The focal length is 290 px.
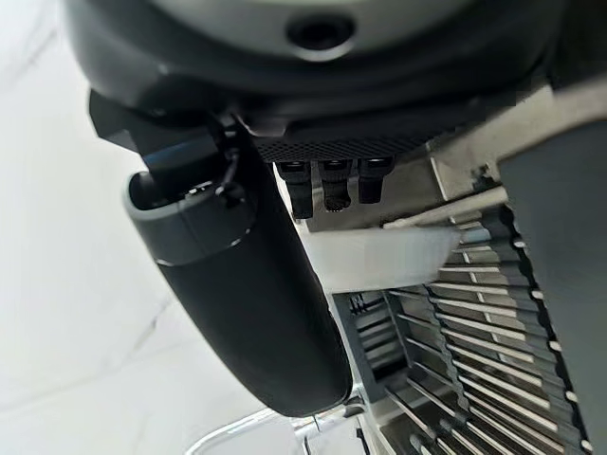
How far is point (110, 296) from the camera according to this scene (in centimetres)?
47.4

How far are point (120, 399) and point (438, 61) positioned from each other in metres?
0.599

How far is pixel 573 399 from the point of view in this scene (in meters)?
0.170

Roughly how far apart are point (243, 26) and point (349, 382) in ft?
0.344

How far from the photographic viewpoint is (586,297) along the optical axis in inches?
4.05

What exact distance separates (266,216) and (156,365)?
0.532m

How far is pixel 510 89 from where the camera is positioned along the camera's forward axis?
50 millimetres

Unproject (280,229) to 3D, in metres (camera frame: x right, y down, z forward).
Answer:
(-0.005, -0.002, 0.069)

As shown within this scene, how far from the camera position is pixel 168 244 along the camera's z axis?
6.0cm

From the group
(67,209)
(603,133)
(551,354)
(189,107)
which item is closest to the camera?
(189,107)

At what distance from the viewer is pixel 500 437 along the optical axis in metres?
0.262

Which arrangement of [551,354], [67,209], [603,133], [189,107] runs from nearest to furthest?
1. [189,107]
2. [603,133]
3. [551,354]
4. [67,209]

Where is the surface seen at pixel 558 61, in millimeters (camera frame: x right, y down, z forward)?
(74, -51, 82)

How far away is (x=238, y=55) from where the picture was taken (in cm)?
4.5

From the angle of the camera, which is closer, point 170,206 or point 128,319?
point 170,206

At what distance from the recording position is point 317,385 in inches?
3.57

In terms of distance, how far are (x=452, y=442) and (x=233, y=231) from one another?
39.8 centimetres

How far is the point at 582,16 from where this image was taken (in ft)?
0.233

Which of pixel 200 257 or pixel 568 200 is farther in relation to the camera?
pixel 568 200

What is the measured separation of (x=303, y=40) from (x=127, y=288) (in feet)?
1.762

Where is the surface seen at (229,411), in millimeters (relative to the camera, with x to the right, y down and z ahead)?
(-129, 305, 507)

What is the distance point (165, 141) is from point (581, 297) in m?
0.144
